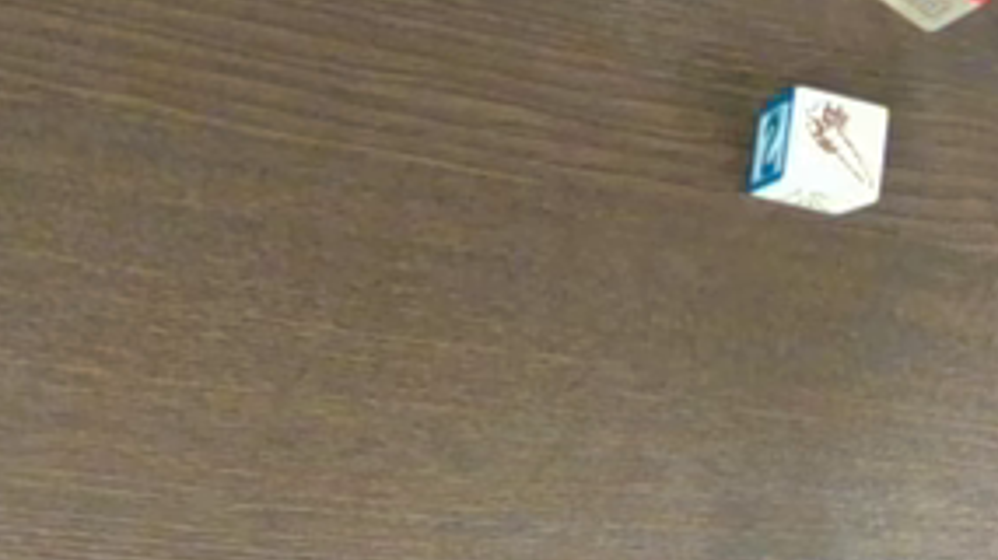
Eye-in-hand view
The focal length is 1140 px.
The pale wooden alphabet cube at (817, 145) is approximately 3.6 centimetres in width.
